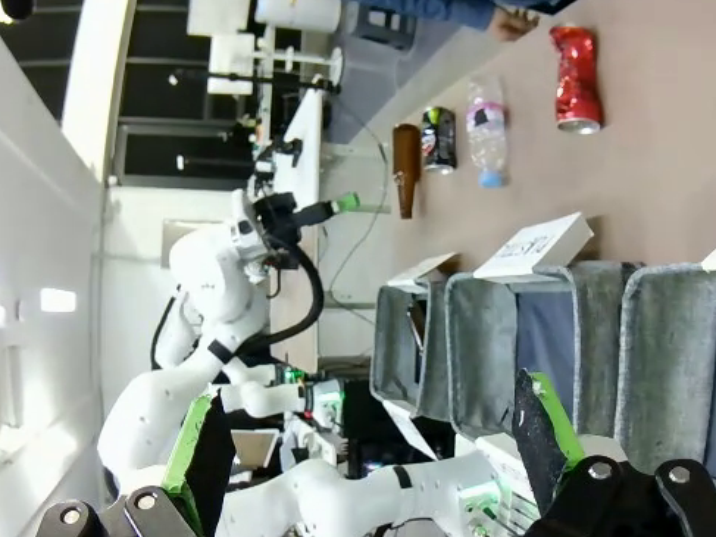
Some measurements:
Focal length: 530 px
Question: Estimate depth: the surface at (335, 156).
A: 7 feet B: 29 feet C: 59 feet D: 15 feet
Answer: A

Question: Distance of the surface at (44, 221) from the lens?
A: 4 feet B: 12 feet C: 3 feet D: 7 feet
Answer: B

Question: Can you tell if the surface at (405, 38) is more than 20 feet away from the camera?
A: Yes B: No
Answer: B

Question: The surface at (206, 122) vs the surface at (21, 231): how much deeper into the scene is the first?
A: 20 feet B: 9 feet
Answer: B

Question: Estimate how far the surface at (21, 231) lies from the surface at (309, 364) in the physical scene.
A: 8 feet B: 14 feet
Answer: A

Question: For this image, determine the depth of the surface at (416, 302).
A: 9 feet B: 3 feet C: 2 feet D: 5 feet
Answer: B

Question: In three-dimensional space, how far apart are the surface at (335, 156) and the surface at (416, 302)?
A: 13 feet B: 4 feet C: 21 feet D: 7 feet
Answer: B

